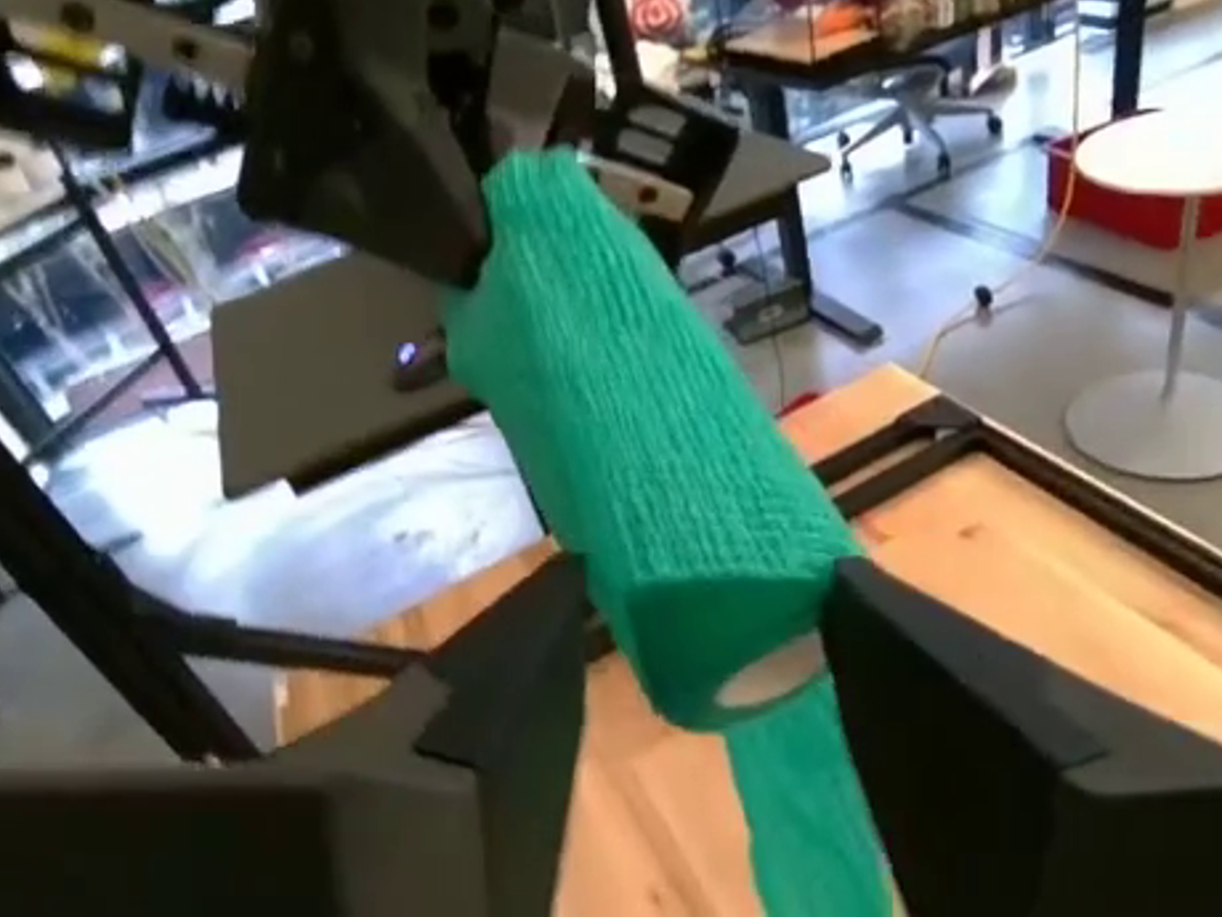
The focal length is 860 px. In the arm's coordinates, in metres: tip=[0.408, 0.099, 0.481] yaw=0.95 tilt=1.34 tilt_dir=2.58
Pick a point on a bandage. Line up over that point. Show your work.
Bandage: at (657, 503)
Where the gripper would land: (714, 585)
Error right in the image: about -0.005 m
Error up in the image: about 0.009 m
Image right, in the arm's axes = (cos(yaw), sin(yaw)) = (cos(0.95), sin(0.95)) = (0.582, 0.813)
Image up, in the arm's axes = (-sin(yaw), cos(yaw)) = (-0.813, 0.582)
Move = error right * image right + error up * image up = -0.005 * (0.582, 0.813) + 0.009 * (-0.813, 0.582) = (-0.010, 0.001) m
Target = tip + move = (0.408, 0.099) + (-0.010, 0.001) = (0.398, 0.100) m
Length of the move = sqrt((-0.010)^2 + 0.001^2) = 0.010 m
Already lined up (within 0.02 m)? 0.010 < 0.02, so yes
